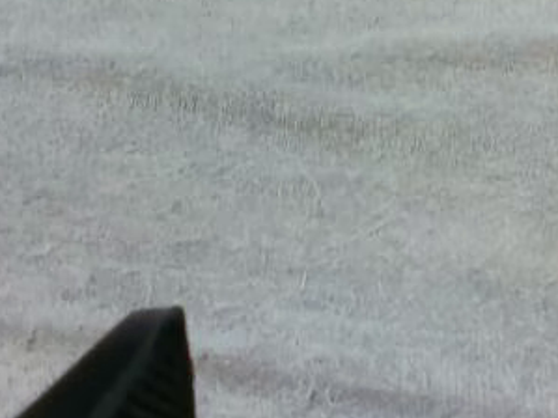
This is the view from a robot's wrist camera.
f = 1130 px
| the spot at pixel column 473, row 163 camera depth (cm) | 42.8 |
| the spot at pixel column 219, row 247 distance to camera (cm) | 42.6 |
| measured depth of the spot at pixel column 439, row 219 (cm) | 41.4 |
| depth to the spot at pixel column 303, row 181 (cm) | 43.8 |
